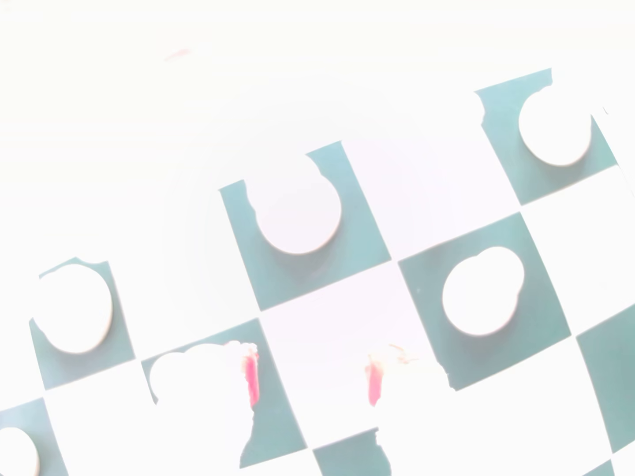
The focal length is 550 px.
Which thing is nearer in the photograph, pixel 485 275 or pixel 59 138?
pixel 485 275

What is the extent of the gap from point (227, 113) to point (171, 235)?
40 mm

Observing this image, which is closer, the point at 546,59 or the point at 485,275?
the point at 485,275

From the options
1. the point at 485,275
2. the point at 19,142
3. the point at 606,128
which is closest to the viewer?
the point at 485,275

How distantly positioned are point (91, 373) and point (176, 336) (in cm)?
3.1

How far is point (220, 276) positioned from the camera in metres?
0.146

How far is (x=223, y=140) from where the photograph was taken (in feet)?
0.515

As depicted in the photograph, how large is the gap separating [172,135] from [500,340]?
11.2cm

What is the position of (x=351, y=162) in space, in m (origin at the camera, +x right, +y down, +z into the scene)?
(0.009, -0.021, 0.149)

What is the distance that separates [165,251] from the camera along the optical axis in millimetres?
150

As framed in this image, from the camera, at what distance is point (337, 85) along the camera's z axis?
0.157m

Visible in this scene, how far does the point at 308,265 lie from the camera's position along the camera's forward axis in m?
0.144

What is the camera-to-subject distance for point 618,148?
0.139 metres

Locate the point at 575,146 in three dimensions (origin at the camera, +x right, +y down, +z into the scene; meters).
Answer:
(0.073, -0.026, 0.137)

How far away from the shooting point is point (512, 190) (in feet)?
0.462

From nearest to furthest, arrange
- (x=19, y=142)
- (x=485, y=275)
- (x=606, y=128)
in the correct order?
1. (x=485, y=275)
2. (x=606, y=128)
3. (x=19, y=142)

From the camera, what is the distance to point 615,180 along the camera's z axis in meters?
0.137

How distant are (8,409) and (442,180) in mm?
155

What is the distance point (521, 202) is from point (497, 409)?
0.056 metres

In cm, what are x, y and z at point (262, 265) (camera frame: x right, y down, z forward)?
(-1.5, 0.7, 14.5)

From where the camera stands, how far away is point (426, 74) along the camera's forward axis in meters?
0.154

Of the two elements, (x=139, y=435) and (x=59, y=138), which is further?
(x=59, y=138)

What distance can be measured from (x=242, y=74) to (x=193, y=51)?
0.022m
